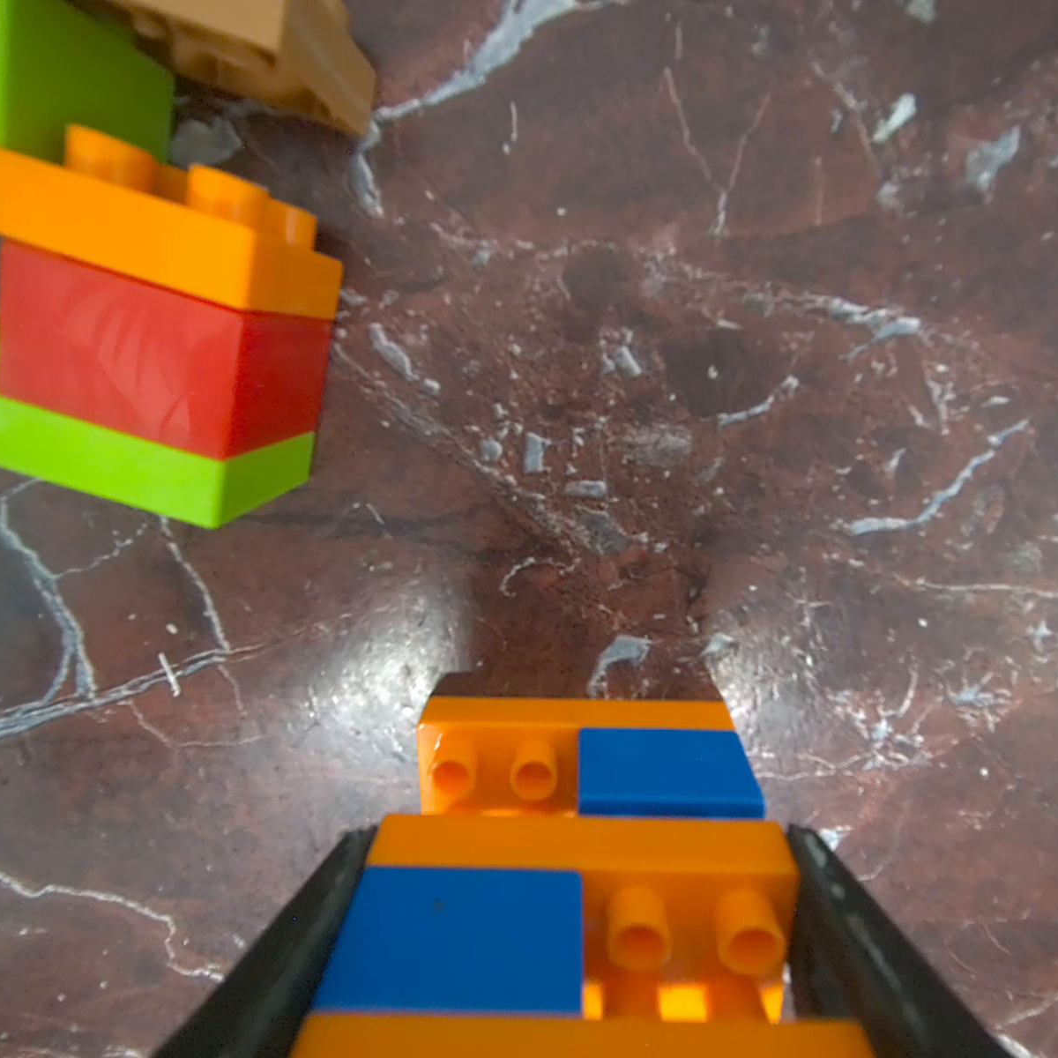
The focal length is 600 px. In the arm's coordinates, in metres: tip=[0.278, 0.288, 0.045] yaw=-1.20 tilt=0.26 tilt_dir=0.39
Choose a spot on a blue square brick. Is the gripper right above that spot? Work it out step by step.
Blue square brick: pixel (450, 942)
Spot straight below the gripper: (578, 859)
Gap right in the image ≈ -0.016 m
Gap up in the image ≈ 0.006 m (measured in the arm's xy plane; from this camera angle, the point appears below the landing spot)
Image right, in the arm's axes = (cos(yaw), sin(yaw)) = (cos(-1.20), sin(-1.20)) = (0.362, -0.932)
Image up, in the arm's axes = (-sin(yaw), cos(yaw)) = (0.932, 0.362)
Move = gap right * image right + gap up * image up = -0.016 * (0.362, -0.932) + 0.006 * (0.932, 0.362) = (0.000, 0.017) m
New position = tip + move = (0.278, 0.288) + (0.000, 0.017) = (0.278, 0.305) m
Length of the move = sqrt(0.000^2 + 0.017^2) = 0.017 m
Lined up (within 0.02 m)? 0.017 < 0.02, so yes
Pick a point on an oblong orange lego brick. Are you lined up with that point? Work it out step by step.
Oblong orange lego brick: pixel (227, 248)
Spot straight below the gripper: (578, 859)
Gap right in the image ≈ -0.045 m
Gap up in the image ≈ 0.085 m
Image right, in the arm's axes = (cos(yaw), sin(yaw)) = (cos(-1.20), sin(-1.20)) = (0.362, -0.932)
Image up, in the arm's axes = (-sin(yaw), cos(yaw)) = (0.932, 0.362)
Move = gap right * image right + gap up * image up = -0.045 * (0.362, -0.932) + 0.085 * (0.932, 0.362) = (0.063, 0.073) m
New position = tip + move = (0.278, 0.288) + (0.063, 0.073) = (0.341, 0.361) m
Length of the move = sqrt(0.063^2 + 0.073^2) = 0.096 m
Lined up (within 0.02 m)? 0.096 >= 0.02, so no
